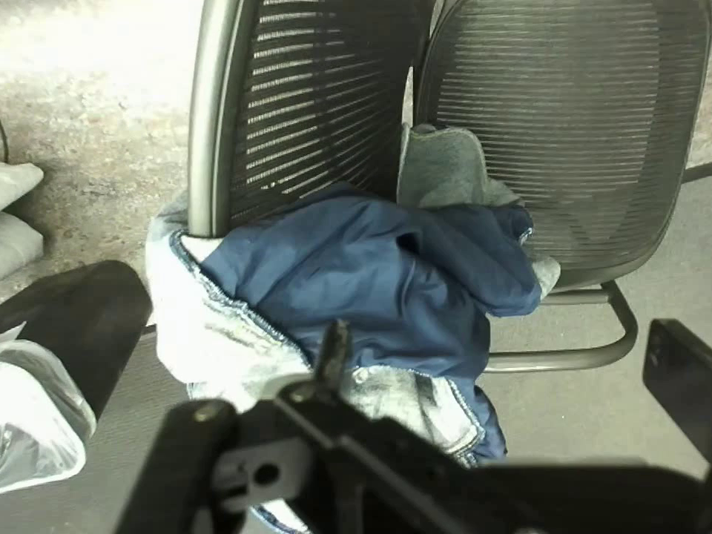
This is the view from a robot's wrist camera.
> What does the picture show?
A crumpled denim garment with a navy lining is draped over a mesh chair, seen from behind a dark gripper.
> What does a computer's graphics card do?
It produces the images that are shown on the screen.
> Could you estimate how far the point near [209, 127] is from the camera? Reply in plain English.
0.337 metres, roughly.
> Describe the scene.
A denim garment with a navy blue lining lies bunched up on a dark mesh chair with a metal frame. Blurry dark gripper parts fill the bottom of the view. A bin with a clear plastic liner stands at the left, and the floor behind is grey and mottled.
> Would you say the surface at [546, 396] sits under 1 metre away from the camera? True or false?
False
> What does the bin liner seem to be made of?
Clear plastic
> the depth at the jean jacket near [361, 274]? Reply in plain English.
That's 0.391 metres.
